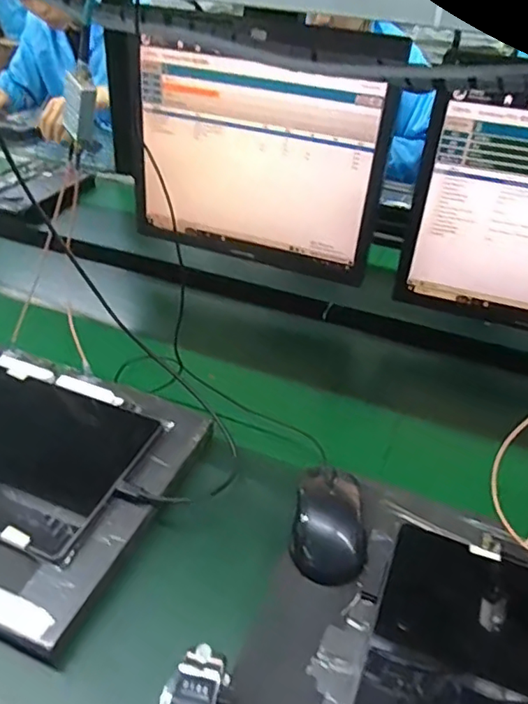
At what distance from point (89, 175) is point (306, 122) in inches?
25.49

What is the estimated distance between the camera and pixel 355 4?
1.138 feet

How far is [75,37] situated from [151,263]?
975 mm

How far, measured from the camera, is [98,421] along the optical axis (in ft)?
2.096

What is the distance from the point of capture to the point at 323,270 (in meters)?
0.809

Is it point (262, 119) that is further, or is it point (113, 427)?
point (262, 119)

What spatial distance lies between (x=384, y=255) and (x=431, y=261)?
263mm

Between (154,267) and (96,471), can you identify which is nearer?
(96,471)

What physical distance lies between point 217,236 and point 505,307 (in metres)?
0.418

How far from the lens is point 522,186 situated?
25.56 inches

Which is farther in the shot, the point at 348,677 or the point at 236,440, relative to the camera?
the point at 236,440

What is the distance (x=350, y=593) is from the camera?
0.445 meters

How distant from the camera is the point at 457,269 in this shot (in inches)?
28.61

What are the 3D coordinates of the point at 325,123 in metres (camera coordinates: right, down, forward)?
(0.077, -0.286, 0.700)

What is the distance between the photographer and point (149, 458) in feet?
1.754

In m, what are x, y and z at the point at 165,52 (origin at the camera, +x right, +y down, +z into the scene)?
(-0.128, -0.389, 0.726)

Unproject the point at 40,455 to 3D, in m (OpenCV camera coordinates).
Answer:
(-0.238, 0.111, 0.597)

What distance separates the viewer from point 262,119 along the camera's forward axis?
28.79 inches

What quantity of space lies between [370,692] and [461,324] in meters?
0.576

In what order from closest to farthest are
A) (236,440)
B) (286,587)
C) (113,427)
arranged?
(286,587), (236,440), (113,427)

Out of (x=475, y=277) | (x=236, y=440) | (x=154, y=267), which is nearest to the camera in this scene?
(x=236, y=440)

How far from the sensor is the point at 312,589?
1.469ft

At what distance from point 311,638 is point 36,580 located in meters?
0.218
